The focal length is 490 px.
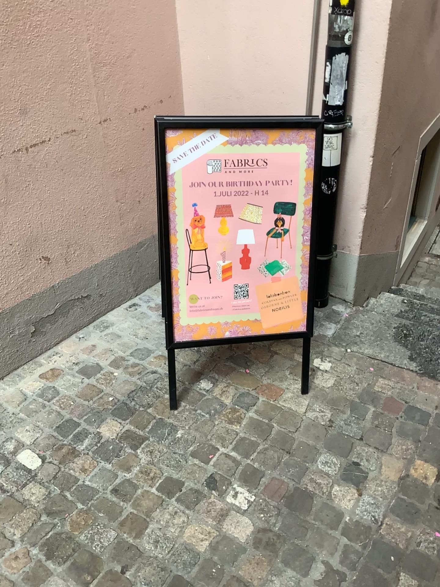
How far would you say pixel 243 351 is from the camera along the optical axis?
243 centimetres

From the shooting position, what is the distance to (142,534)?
1.56 metres

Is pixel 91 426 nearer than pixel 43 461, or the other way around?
pixel 43 461

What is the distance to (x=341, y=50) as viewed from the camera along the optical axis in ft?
6.61

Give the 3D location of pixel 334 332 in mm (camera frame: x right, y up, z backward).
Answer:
(619, -243, -2613)

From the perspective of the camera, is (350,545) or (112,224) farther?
(112,224)

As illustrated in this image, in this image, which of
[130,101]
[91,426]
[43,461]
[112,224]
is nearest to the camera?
[43,461]

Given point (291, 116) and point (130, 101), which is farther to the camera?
point (130, 101)

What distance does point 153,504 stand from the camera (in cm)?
165

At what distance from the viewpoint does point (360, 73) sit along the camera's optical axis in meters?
2.11

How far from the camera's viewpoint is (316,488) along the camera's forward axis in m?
1.73

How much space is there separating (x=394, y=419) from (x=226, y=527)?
0.87 meters

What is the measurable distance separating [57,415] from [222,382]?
0.72 m

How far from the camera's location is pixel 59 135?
206cm

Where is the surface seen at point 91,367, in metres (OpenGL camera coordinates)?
(-0.59, -0.37, -2.26)

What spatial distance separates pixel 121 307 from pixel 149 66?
1.24m

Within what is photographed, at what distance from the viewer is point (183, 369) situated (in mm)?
2264

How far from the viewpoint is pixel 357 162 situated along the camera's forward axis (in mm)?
2320

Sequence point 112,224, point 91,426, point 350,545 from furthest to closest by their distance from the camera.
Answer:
point 112,224, point 91,426, point 350,545

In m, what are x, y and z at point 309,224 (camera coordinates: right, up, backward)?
(0.43, 0.30, -2.34)

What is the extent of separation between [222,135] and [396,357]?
54.7 inches

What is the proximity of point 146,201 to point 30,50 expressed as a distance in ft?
3.09

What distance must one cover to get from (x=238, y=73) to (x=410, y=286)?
7.42 ft
